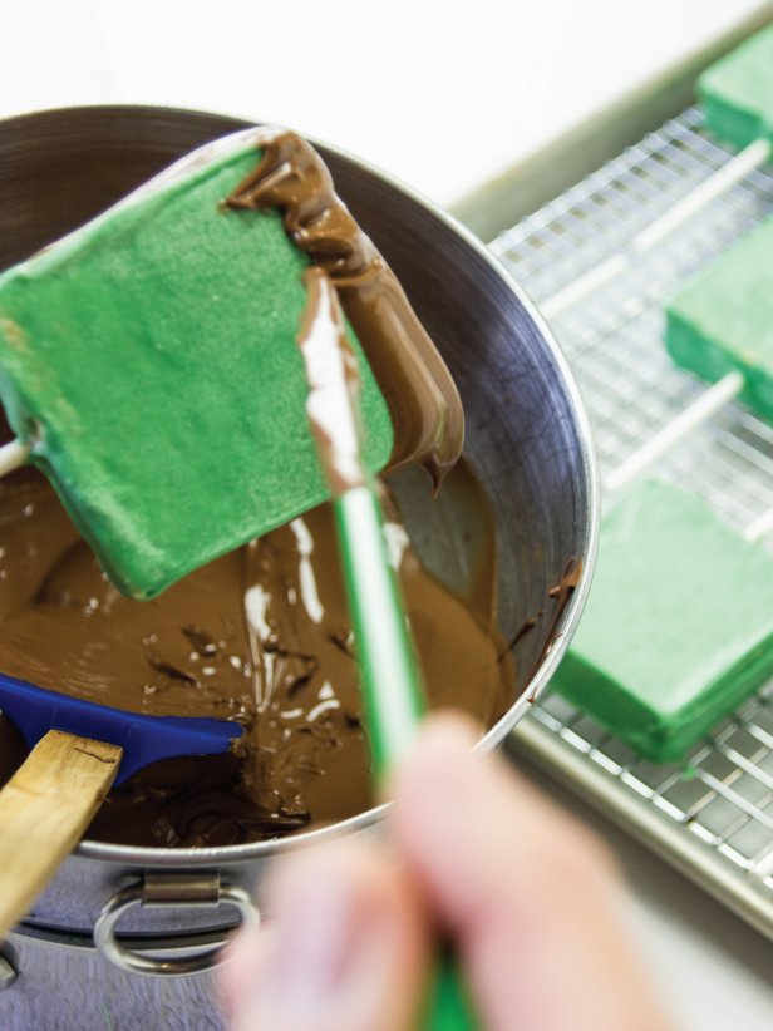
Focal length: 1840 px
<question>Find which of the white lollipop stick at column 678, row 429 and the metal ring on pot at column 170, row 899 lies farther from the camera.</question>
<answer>white lollipop stick</answer>
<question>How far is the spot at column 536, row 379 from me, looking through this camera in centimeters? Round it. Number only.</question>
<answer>51</answer>
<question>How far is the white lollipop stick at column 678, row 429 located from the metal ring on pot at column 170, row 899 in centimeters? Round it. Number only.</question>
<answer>28</answer>
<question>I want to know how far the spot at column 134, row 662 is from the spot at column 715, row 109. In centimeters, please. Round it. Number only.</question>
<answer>34</answer>
